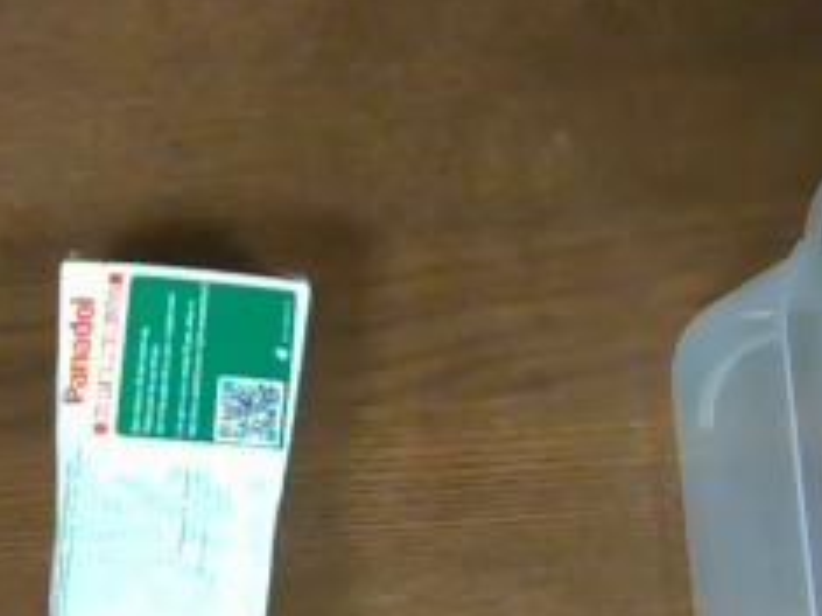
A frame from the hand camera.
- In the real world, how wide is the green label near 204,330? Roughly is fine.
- 33 mm
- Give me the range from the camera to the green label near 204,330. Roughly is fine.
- 231 mm
